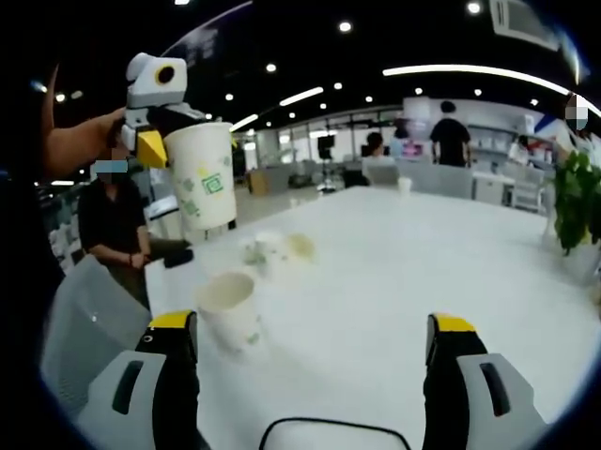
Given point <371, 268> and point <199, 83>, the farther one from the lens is point <199, 83>.
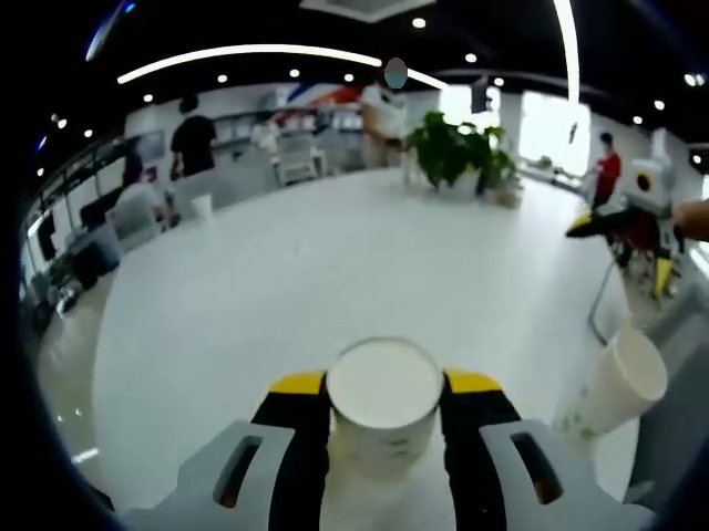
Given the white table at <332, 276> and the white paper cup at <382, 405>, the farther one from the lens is the white table.
